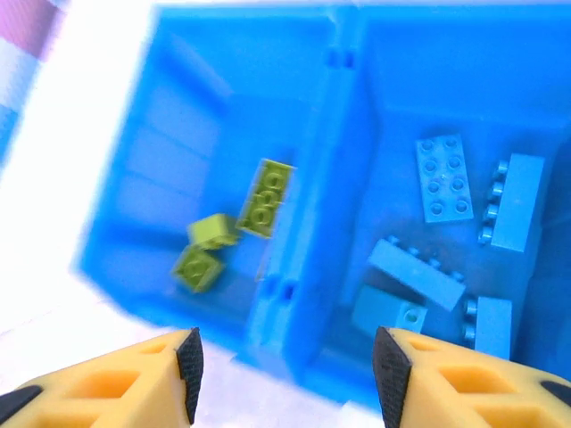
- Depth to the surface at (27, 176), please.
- 44.4 cm.
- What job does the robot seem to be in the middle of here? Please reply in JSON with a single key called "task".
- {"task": "sorting toy building bricks into bins by colour"}
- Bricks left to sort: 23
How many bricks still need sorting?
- 23 bricks
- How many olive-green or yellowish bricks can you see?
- Three bricks
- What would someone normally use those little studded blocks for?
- Building toy models
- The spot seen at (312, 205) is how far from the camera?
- 19.0 cm.
